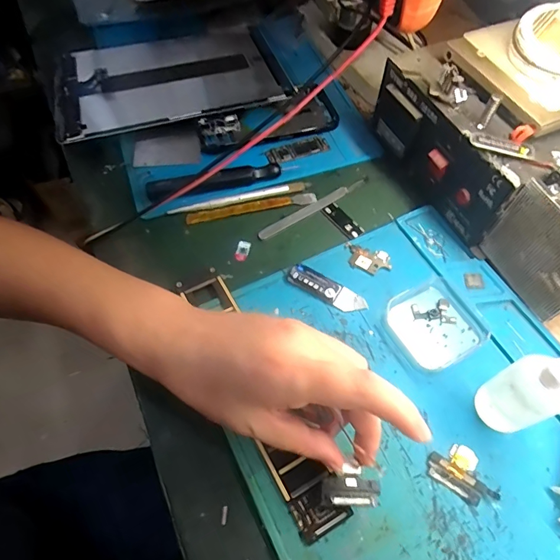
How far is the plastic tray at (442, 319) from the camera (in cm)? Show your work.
Opposite edges: (402, 292), (460, 360)
Actual size parallel to the image plane ≈ 6.8 cm
Size in the image = √((460 − 402)² + (360 − 292)²) = 89 px
Focal length ≈ 410 px
Distance from the camera = focal length × actual size ÷ size in the image = 410 × 6.8 ÷ 89 = 31.3 cm
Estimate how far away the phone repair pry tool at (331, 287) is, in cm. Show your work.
Opposite edges: (290, 269), (363, 309)
Actual size parallel to the image plane ≈ 6.8 cm
Size in the image = √((363 − 290)² + (309 − 269)²) = 83 px
Distance from the camera = focal length × actual size ÷ size in the image = 410 × 6.8 ÷ 83 = 33.6 cm
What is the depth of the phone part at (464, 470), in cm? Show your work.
Opposite edges: (428, 456), (499, 499)
Actual size parallel to the image plane ≈ 5.4 cm
Size in the image = √((499 − 428)² + (499 − 456)²) = 83 px
Distance from the camera = focal length × actual size ÷ size in the image = 410 × 5.4 ÷ 83 = 26.7 cm
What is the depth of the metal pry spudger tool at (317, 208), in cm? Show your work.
Opposite edges: (258, 238), (367, 178)
Actual size parallel to the image plane ≈ 11.5 cm
Size in the image = √((367 − 258)² + (238 − 178)²) = 124 px
Distance from the camera = focal length × actual size ÷ size in the image = 410 × 11.5 ÷ 124 = 38.0 cm
